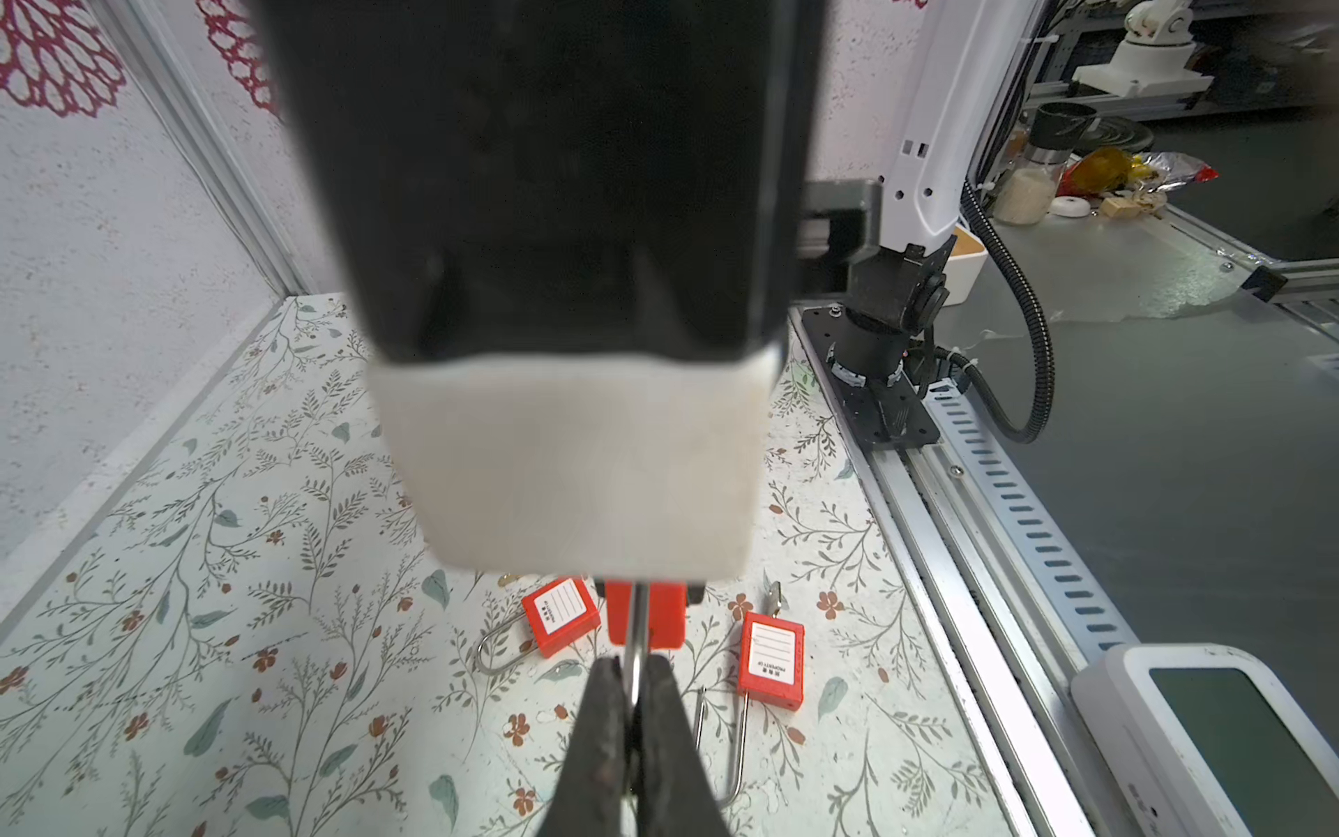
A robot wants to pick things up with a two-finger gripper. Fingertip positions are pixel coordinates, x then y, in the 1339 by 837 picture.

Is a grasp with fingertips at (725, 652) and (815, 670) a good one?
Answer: Yes

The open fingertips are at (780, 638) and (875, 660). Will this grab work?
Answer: No

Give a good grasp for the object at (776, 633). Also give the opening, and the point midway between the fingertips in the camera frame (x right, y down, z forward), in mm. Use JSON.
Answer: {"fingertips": [[723, 653], [817, 675]], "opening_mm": 60, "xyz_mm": [92, 155, 309]}

